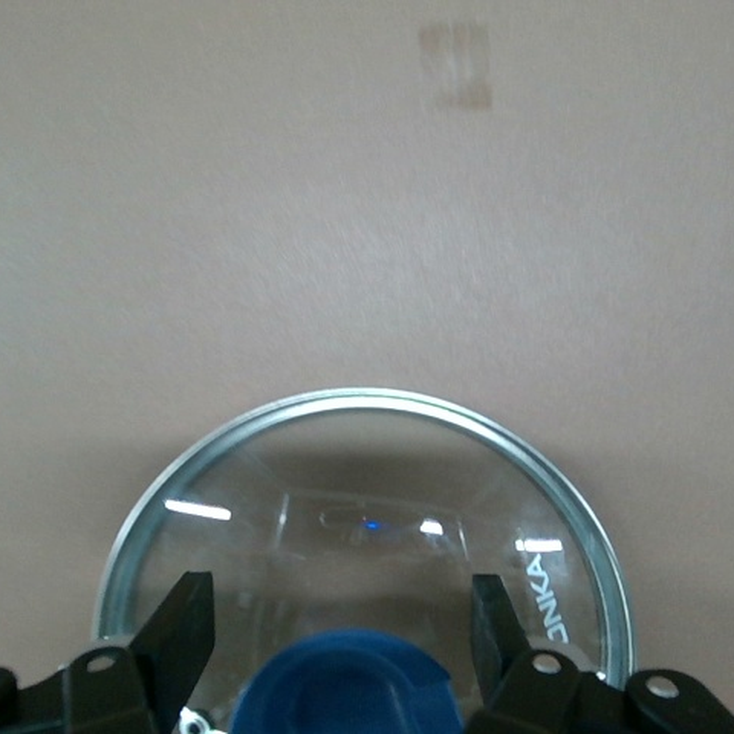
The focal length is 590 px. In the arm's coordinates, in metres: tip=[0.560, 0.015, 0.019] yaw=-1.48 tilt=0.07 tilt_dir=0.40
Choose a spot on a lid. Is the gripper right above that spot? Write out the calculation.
Lid: pixel (338, 508)
Where the gripper would land: (342, 597)
Error right in the image ≈ -0.002 m
Error up in the image ≈ 0.018 m
Image right, in the arm's axes = (cos(yaw), sin(yaw)) = (cos(-1.48), sin(-1.48)) = (0.091, -0.996)
Image up, in the arm's axes = (-sin(yaw), cos(yaw)) = (0.996, 0.091)
Move = error right * image right + error up * image up = -0.002 * (0.091, -0.996) + 0.018 * (0.996, 0.091) = (0.018, 0.004) m
Goal = tip + move = (0.560, 0.015) + (0.018, 0.004) = (0.578, 0.019) m
Distance to move = sqrt(0.018^2 + 0.004^2) = 0.018 m
Lined up (within 0.02 m)? 0.018 < 0.02, so yes
